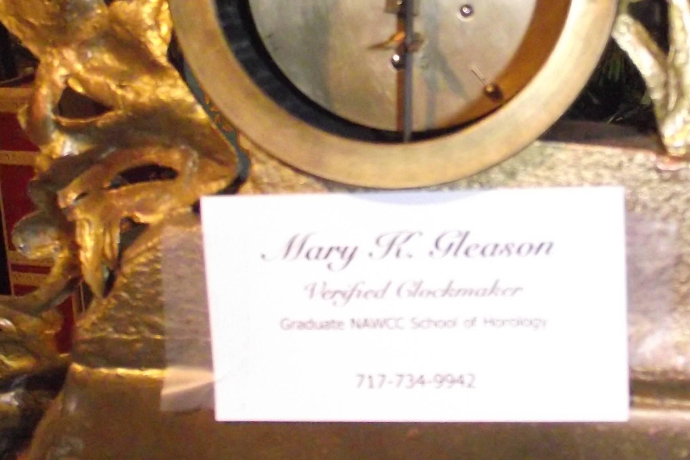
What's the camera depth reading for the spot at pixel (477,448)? 42.9 centimetres.
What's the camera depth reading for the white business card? 42.8 centimetres.
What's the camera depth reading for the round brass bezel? 41.3 centimetres.
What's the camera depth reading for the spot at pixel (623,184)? 42.0 centimetres.
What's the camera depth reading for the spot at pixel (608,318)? 42.2 centimetres.
